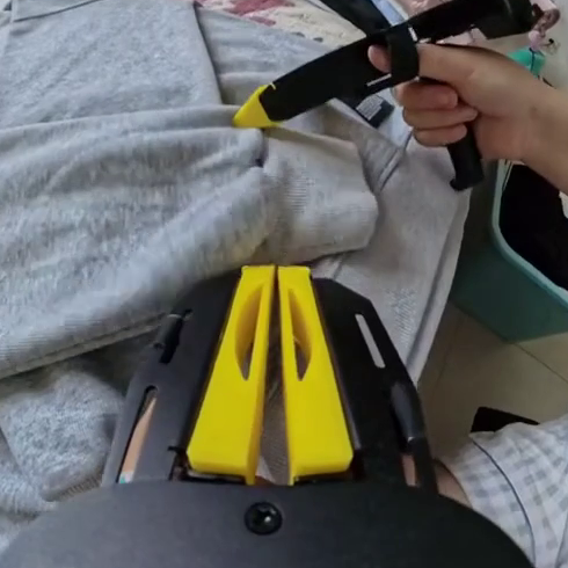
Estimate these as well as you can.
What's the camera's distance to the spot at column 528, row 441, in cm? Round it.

32cm.

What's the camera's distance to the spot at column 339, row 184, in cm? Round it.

23cm.

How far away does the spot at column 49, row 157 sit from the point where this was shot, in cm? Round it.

20cm.

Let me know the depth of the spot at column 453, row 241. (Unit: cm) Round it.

28cm.

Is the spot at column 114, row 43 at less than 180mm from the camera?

No.

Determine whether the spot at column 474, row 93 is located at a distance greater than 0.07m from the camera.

Yes.

